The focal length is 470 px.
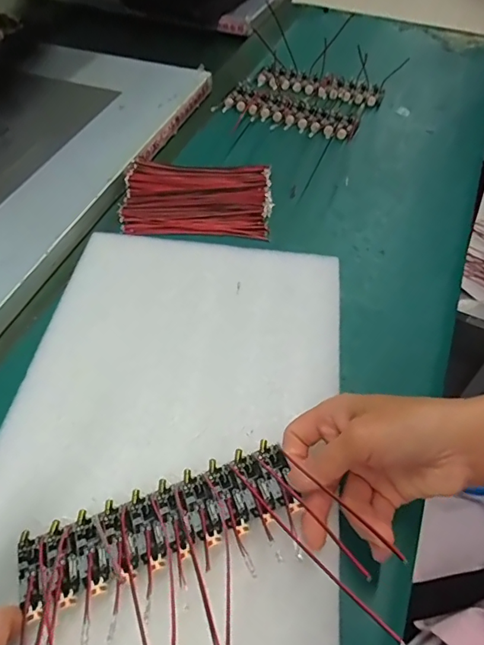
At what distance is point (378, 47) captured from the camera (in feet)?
2.278

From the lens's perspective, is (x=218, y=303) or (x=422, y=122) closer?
(x=218, y=303)

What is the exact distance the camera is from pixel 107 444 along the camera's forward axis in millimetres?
295

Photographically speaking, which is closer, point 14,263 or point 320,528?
point 320,528

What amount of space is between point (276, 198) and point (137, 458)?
0.950ft

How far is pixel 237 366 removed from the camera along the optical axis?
34.1 centimetres

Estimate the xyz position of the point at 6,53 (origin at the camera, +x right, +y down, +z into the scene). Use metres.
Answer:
(-0.283, -0.324, 0.562)

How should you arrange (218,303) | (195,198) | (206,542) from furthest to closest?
(195,198)
(218,303)
(206,542)

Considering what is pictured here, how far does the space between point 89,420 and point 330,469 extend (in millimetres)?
157

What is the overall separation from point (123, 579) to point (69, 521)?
0.153ft

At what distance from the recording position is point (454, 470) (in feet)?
0.769

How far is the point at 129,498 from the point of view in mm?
271

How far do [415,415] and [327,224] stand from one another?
9.98 inches

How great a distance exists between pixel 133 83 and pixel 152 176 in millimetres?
182

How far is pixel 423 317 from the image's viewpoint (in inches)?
15.09

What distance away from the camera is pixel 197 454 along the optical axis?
290mm

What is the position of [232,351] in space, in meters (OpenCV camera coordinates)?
(-0.007, 0.022, 0.349)

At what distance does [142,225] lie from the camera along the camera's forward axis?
1.419ft

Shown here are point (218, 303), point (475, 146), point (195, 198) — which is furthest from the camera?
point (475, 146)

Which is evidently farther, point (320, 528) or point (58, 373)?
point (58, 373)

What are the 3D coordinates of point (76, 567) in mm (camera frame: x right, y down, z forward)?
(-88, 130, 249)

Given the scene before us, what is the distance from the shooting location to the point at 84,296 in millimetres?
369

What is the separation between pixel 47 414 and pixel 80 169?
0.869ft
